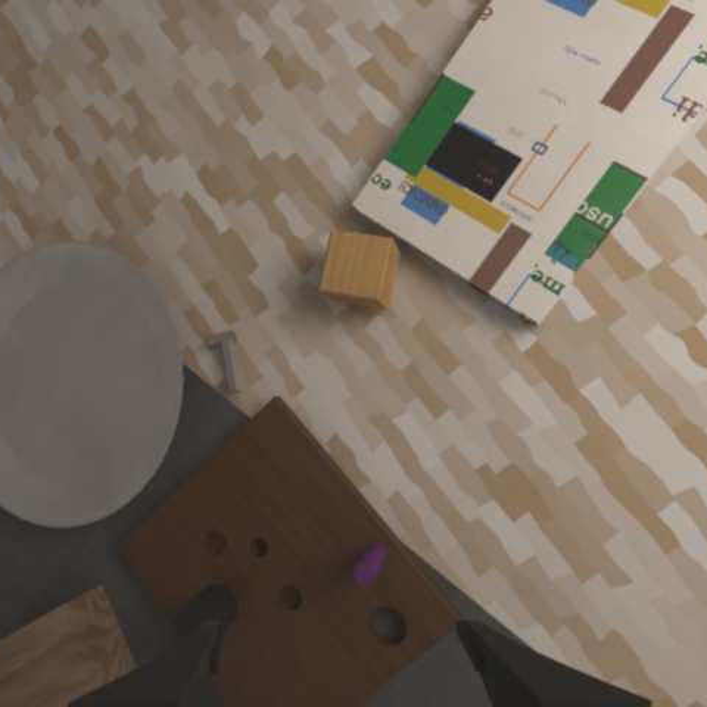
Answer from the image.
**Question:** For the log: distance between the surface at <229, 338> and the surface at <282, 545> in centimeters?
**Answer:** approx. 12.4 centimetres

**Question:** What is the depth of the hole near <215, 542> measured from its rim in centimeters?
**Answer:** approx. 0.6 centimetres

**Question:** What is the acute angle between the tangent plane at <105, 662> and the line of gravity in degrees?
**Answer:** approx. 0 deg

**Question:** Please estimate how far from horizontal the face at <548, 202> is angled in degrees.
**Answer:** approx. 0 deg

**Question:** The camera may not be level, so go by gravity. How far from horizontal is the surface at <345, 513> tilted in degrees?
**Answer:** approx. 0 deg

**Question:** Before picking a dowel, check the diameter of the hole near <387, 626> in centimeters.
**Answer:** approx. 2.0 centimetres

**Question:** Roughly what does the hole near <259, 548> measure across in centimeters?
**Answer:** approx. 1.1 centimetres

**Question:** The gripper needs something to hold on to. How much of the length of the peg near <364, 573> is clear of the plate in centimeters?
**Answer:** approx. 3.4 centimetres

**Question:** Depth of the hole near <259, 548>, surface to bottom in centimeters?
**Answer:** approx. 0.8 centimetres

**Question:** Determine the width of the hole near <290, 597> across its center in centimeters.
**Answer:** approx. 1.4 centimetres

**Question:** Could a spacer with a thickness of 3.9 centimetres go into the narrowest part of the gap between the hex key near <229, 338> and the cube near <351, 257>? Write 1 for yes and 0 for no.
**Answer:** 1

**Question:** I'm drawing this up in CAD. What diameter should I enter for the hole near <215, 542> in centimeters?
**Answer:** approx. 1.4 centimetres

